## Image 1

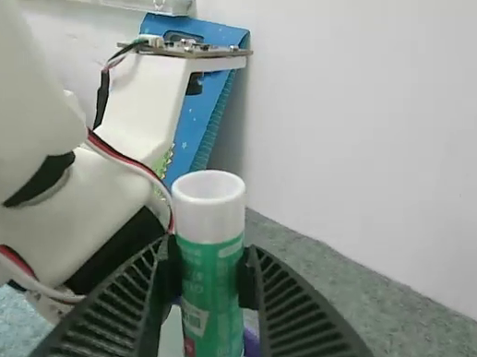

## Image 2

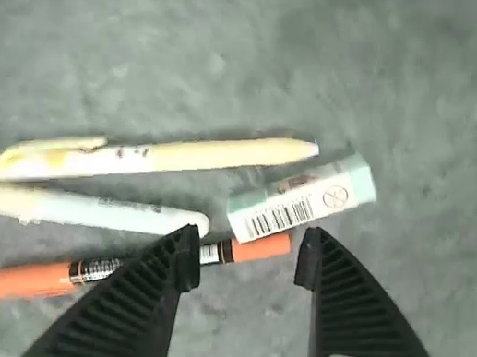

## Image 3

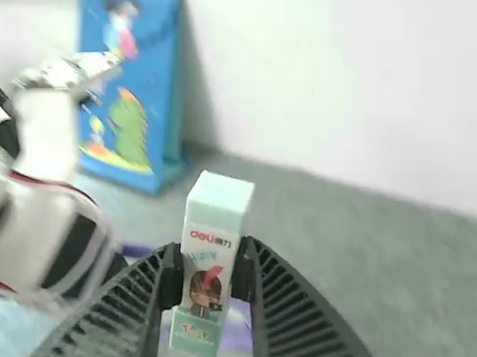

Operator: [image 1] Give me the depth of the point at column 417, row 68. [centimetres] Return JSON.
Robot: {"estimate_cm": 38.2}
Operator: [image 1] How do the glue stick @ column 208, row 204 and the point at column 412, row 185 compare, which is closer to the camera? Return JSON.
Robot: {"estimate": "glue stick @ column 208, row 204"}
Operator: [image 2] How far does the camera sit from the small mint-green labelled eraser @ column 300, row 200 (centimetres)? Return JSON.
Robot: {"estimate_cm": 17.0}
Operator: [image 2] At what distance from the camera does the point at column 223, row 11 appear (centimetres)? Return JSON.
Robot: {"estimate_cm": 16.2}
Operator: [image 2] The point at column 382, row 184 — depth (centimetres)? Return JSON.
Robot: {"estimate_cm": 18.4}
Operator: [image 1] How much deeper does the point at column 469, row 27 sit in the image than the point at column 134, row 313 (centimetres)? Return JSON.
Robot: {"estimate_cm": 25.3}
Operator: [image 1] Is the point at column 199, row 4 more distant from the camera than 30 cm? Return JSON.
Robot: {"estimate": true}
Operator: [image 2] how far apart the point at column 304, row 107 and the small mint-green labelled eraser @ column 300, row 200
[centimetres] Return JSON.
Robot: {"estimate_cm": 3.9}
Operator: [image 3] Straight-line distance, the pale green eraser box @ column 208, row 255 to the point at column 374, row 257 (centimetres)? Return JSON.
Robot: {"estimate_cm": 34.6}
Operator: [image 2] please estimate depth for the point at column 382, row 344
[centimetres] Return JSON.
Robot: {"estimate_cm": 8.4}
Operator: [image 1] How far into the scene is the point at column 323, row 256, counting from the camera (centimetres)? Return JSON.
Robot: {"estimate_cm": 48.5}
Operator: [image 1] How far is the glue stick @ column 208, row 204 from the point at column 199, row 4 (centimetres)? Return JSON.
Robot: {"estimate_cm": 48.1}
